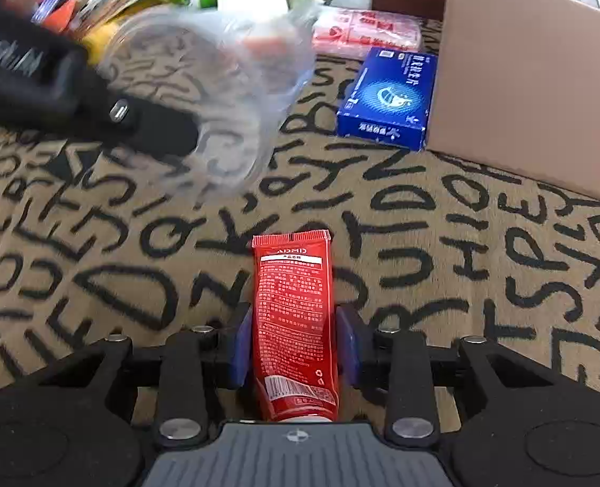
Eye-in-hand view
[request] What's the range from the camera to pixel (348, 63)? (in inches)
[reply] From where the picture was taken, pixel (348, 63) is about 12.3 in away.
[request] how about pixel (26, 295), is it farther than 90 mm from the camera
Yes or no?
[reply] yes
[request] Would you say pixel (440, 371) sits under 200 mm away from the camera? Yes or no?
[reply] yes
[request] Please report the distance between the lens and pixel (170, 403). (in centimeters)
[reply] Seen from the camera, pixel (170, 403) lies at a depth of 6.4 cm.
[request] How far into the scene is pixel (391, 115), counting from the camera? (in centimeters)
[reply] Pixel (391, 115) is at a depth of 23.3 cm.
